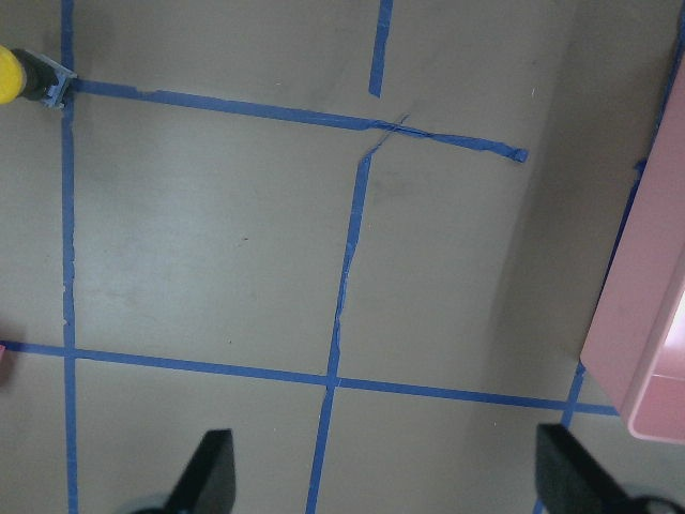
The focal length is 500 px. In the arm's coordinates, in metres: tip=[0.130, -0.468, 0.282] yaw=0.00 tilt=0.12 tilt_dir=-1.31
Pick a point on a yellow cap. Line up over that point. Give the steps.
Yellow cap: at (11, 66)
Spot straight below the gripper: (350, 253)
Gap right in the image ≈ -0.221 m
Gap up in the image ≈ 0.148 m
Image right, in the arm's axes = (cos(yaw), sin(yaw)) = (cos(0.00), sin(0.00)) = (1.000, 0.000)
Image up, in the arm's axes = (-sin(yaw), cos(yaw)) = (0.000, 1.000)
Move = gap right × image right + gap up × image up = -0.221 × (1.000, 0.000) + 0.148 × (0.000, 1.000) = (-0.221, 0.148) m
Goal = tip + move = (0.130, -0.468) + (-0.221, 0.148) = (-0.091, -0.320) m
Distance to move = √((-0.221)² + 0.148²) = 0.266 m
Lined up before the move (within 0.02 m)? 0.266 ≥ 0.02, so no
